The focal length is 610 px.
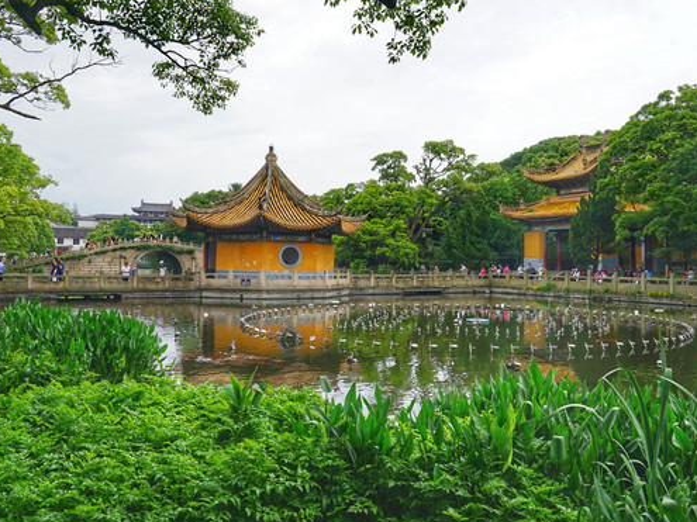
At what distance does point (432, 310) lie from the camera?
24.0m

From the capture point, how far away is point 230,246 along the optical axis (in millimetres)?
30684

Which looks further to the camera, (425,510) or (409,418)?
(409,418)

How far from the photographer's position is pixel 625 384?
384 inches

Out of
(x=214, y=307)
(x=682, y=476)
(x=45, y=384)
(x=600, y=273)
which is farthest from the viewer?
(x=600, y=273)

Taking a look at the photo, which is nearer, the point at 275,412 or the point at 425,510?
the point at 425,510

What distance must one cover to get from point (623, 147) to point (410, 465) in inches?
1174

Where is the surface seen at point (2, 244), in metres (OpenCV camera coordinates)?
(-19.32, -1.03, 35.87)

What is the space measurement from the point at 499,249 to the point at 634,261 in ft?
32.7

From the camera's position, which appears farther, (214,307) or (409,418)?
(214,307)

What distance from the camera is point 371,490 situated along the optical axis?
121 inches

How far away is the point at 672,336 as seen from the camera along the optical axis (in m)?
15.3

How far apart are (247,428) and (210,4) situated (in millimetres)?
6629

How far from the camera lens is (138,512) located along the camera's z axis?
10.2 feet

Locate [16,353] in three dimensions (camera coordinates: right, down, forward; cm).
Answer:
(-330, 91, 643)

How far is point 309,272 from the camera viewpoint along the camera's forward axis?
3033 cm

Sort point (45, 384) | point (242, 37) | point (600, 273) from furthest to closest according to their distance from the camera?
point (600, 273) → point (242, 37) → point (45, 384)

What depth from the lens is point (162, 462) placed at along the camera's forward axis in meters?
3.65

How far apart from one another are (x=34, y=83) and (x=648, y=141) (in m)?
25.1

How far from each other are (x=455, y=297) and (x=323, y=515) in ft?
97.4

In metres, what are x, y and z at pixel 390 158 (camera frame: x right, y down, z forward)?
(2.76, -6.57, 38.20)

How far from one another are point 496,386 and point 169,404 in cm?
261

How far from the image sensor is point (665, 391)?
2901 mm
